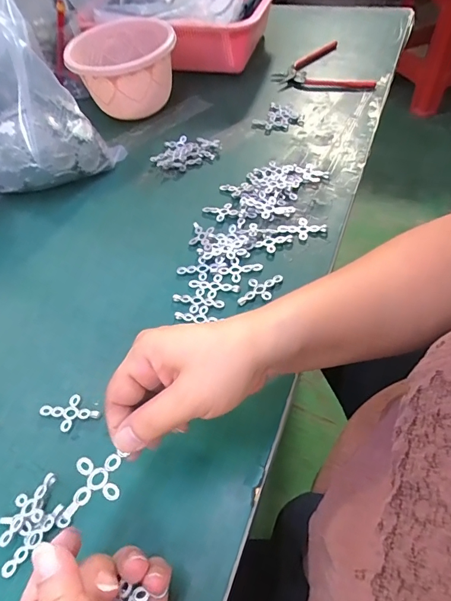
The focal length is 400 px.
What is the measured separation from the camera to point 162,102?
561mm

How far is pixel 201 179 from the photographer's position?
480mm

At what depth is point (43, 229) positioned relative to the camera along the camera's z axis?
1.468ft

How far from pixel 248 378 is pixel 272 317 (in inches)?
1.66

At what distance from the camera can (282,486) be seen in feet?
2.94

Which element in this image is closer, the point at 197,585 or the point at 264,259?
the point at 197,585

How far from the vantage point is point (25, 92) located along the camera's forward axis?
0.41m

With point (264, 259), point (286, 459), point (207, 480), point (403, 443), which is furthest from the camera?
point (286, 459)

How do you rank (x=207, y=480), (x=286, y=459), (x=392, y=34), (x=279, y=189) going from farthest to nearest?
(x=286, y=459) → (x=392, y=34) → (x=279, y=189) → (x=207, y=480)

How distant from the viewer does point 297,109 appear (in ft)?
1.75

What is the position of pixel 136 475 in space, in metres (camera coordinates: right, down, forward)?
(-0.064, 0.127, 0.289)

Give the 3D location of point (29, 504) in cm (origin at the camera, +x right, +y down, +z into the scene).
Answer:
(-13.6, 14.2, 27.7)

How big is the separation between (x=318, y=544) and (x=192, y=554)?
0.08 meters

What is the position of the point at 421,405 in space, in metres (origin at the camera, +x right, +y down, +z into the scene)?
(0.106, 0.057, 0.215)

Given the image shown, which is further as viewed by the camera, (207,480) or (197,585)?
(207,480)

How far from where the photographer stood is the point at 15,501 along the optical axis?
0.925ft

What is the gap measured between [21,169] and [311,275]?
13.24 inches

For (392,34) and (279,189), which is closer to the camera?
(279,189)

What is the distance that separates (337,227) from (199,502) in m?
0.29

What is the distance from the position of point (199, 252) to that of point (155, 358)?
7.53 inches

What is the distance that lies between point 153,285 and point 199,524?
0.21m

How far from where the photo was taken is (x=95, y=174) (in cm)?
49.9

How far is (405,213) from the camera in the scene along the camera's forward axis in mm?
1447
